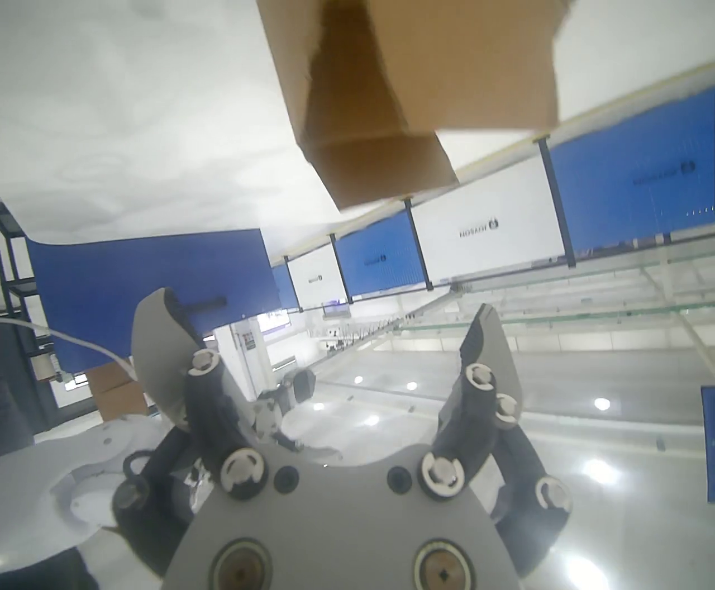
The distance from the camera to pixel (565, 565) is 2.20 m.
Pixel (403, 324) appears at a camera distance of 6.51 m.
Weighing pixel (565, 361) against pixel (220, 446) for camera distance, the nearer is pixel (220, 446).
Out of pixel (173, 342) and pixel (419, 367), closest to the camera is pixel (173, 342).
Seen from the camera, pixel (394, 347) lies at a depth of 6.79 m.
